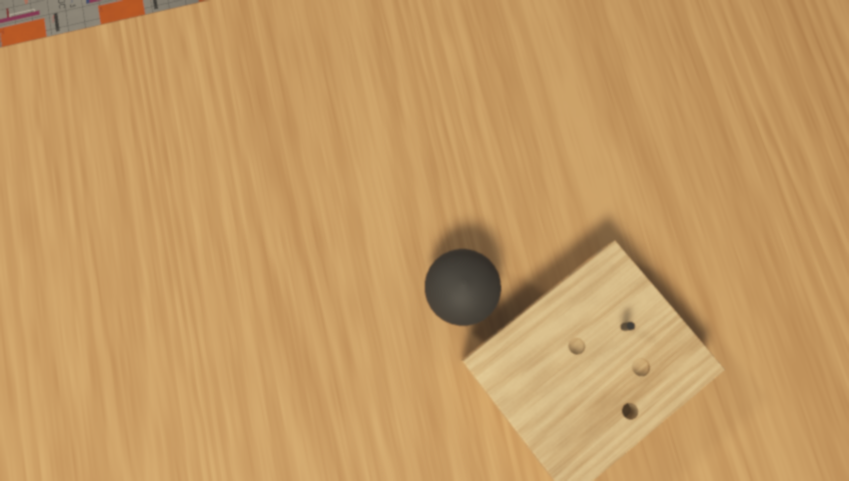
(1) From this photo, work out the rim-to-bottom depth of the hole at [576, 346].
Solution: About 0.4 cm
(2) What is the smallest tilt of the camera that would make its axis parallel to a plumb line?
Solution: About 11 deg
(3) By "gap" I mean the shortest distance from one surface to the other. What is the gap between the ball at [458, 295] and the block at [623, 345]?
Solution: About 1.0 cm
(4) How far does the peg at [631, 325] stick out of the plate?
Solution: About 1.1 cm
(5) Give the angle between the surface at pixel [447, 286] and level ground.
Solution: About 26 deg
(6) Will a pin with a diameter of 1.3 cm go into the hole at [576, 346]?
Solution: Nope
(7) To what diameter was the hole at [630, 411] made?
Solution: About 0.9 cm
